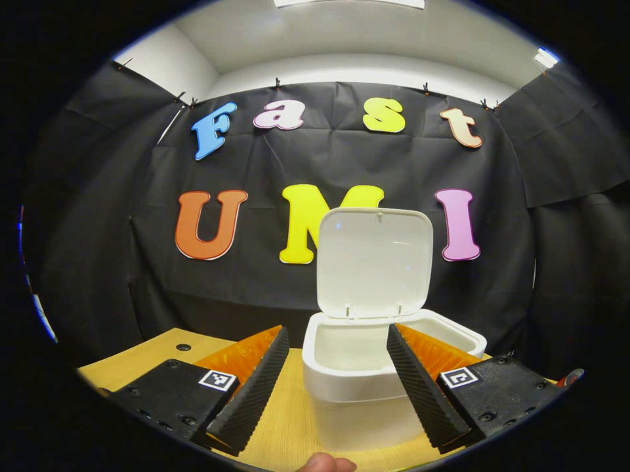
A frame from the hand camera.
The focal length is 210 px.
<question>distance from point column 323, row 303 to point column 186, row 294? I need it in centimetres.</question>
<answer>Estimated: 58.6 centimetres.</answer>
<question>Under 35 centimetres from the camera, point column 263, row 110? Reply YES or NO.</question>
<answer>NO</answer>
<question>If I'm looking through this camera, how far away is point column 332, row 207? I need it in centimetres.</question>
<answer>I'd say 67.6 centimetres.</answer>
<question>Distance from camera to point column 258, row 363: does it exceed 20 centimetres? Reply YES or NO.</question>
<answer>NO</answer>
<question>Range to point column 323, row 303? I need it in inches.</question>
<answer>The camera is 12.1 inches from point column 323, row 303.</answer>
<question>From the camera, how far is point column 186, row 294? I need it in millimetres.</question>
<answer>Roughly 622 millimetres.</answer>
